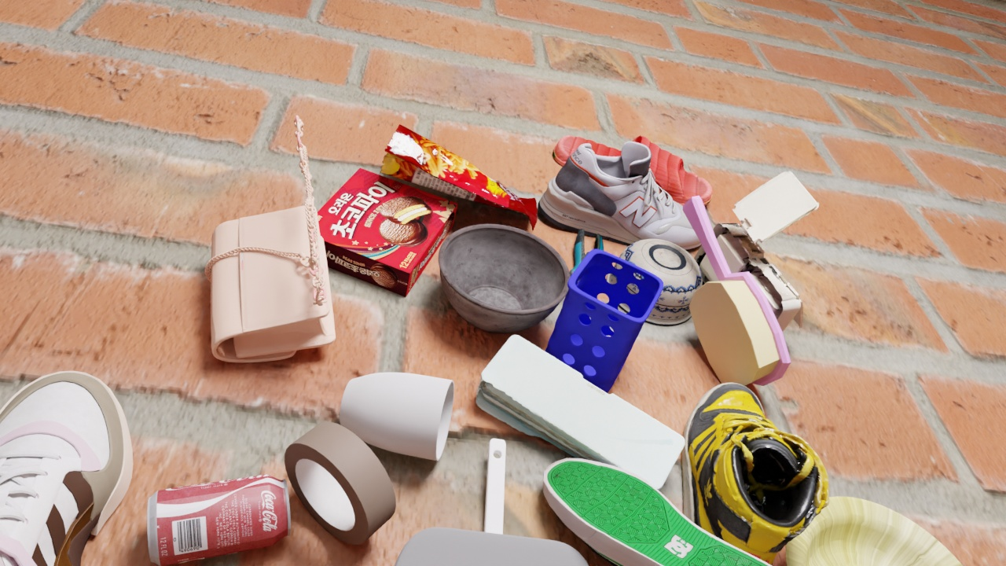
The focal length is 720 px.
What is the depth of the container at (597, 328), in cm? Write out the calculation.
Edges: (626, 260), (571, 367)
Actual span ≈ 12.6 cm
Span in the image = √((626 − 571)² + (367 − 260)²) = 120 px
Distance from the camera = focal length × actual span / span in the image = 720 × 12.6 / 120 = 75.6 cm
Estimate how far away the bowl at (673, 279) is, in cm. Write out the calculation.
Edges: (660, 239), (660, 325)
Actual span ≈ 10.6 cm
Span in the image = 325 − 239 = 86 px
Distance from the camera = focal length × actual span / span in the image = 720 × 10.6 / 86 = 88.7 cm
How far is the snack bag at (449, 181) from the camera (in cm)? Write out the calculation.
Edges: (386, 147), (536, 203)
Actual span ≈ 20.4 cm
Span in the image = √((536 − 386)² + (203 − 147)²) = 160 px
Distance from the camera = focal length × actual span / span in the image = 720 × 20.4 / 160 = 91.8 cm
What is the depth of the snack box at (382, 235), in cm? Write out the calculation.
Edges: (321, 207), (436, 252)
Actual span ≈ 14.5 cm
Span in the image = √((436 − 321)² + (252 − 207)²) = 123 px
Distance from the camera = focal length × actual span / span in the image = 720 × 14.5 / 123 = 84.9 cm
